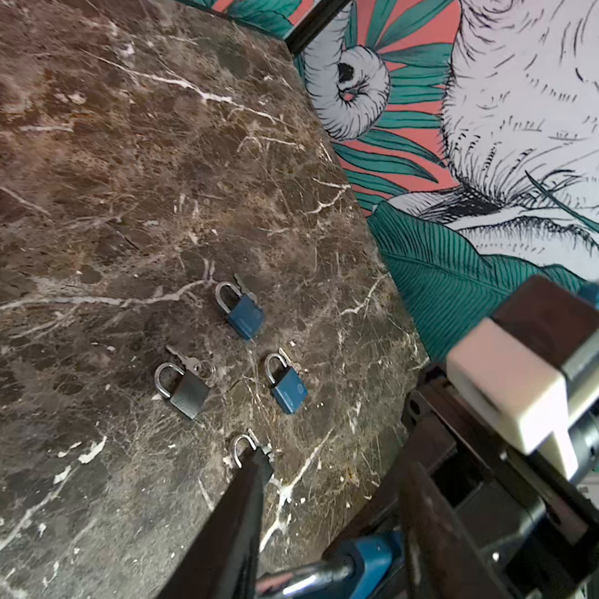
- Suppose you drive the end effector forward by 27 inches. Would you still come up short of the large blue padlock seen at (245,314)?
- no
- In order to align with the large blue padlock seen at (245,314), should the arm translate left or right?
- left
